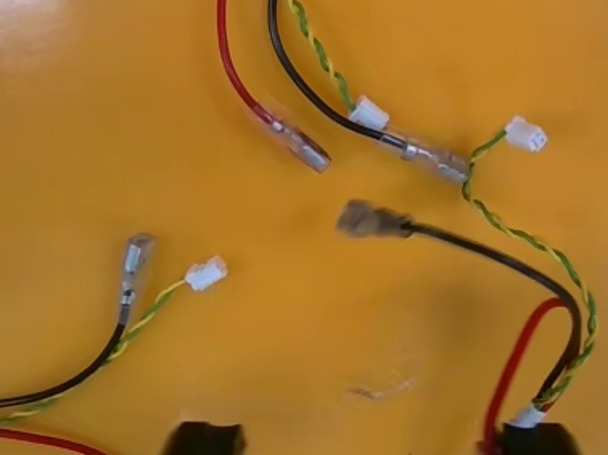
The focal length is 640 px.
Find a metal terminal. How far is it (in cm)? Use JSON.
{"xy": [357, 219], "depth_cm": 15.5}
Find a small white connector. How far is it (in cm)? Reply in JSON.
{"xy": [216, 269], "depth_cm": 15.0}
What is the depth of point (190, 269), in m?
0.153
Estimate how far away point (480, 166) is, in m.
0.154
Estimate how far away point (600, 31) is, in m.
0.149
